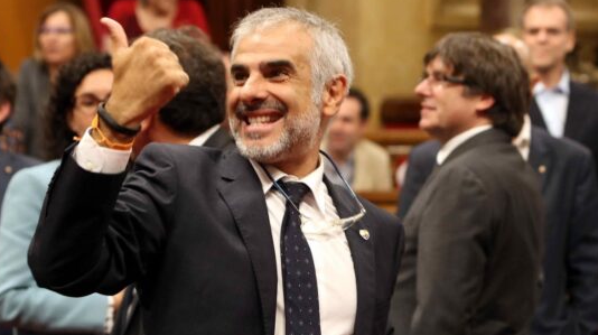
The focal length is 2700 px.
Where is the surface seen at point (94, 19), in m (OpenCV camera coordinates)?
(-1.25, -0.90, 16.46)

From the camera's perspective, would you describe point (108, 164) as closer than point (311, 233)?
Yes

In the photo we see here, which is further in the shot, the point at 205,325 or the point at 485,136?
the point at 485,136

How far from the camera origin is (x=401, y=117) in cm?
1563

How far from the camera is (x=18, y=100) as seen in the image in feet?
40.4

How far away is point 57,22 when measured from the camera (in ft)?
40.4

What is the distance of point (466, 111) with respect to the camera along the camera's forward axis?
741 centimetres

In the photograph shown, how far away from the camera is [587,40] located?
1471 cm

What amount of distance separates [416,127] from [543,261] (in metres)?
7.02

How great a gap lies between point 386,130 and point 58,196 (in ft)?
36.4

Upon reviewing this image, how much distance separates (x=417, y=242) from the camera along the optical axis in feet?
23.4

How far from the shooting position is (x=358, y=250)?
17.3 ft

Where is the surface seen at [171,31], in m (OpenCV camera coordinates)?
(-0.31, -0.33, 6.56)

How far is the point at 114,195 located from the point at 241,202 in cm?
63

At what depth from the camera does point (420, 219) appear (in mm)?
7044

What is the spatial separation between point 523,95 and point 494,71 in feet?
0.51

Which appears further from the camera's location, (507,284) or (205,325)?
(507,284)

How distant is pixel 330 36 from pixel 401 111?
10.3 m

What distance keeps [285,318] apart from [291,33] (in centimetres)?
61

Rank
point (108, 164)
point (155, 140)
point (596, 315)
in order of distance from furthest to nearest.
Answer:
point (596, 315), point (155, 140), point (108, 164)

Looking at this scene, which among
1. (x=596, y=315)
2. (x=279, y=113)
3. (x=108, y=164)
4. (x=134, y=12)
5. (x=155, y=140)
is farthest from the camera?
(x=134, y=12)

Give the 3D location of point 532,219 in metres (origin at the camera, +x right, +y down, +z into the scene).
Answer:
(0.61, 0.14, 7.07)

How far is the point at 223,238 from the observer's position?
16.1ft
